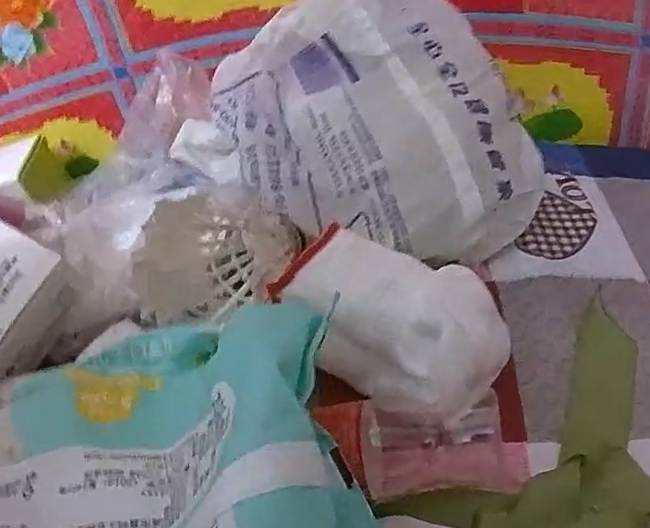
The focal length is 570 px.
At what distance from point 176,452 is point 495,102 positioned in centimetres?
18.8

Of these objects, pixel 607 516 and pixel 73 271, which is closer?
pixel 607 516

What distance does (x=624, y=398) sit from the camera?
180 mm

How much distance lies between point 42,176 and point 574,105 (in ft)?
1.002

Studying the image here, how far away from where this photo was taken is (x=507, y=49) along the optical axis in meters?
0.282

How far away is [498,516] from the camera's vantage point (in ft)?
0.487

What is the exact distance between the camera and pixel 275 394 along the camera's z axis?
129 mm

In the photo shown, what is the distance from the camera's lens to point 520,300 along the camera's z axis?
22.1 cm

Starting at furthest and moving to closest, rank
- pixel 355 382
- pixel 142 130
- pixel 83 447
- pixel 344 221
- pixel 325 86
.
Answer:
pixel 142 130, pixel 325 86, pixel 344 221, pixel 355 382, pixel 83 447

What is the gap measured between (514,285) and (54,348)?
0.198 meters

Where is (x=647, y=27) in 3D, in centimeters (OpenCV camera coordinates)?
(17.6, -14.1, 25.9)

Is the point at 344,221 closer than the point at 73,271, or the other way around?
the point at 344,221

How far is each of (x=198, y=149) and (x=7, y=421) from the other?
0.493 ft

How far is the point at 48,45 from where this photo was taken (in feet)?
0.923

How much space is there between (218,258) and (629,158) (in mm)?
236

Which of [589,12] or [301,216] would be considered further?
[589,12]

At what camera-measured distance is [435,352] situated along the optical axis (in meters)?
0.176

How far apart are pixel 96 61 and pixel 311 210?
0.169 m

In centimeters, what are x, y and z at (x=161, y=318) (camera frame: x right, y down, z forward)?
(-6.4, 2.0, 21.6)

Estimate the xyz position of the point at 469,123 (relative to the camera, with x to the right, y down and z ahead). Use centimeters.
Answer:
(5.8, -5.9, 22.3)

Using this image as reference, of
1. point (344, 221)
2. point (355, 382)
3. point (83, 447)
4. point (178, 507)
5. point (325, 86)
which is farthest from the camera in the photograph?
point (325, 86)

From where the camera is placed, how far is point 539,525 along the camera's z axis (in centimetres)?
14.2

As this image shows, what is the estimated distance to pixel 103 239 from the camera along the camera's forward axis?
0.891ft
